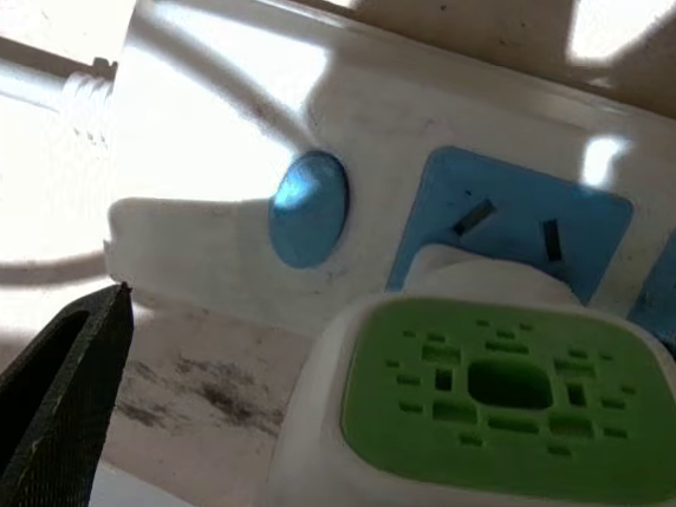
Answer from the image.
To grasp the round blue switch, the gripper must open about 0.5 inches.
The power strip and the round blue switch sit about 2.3 inches from each other.
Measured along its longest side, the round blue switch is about 0.8 inches.
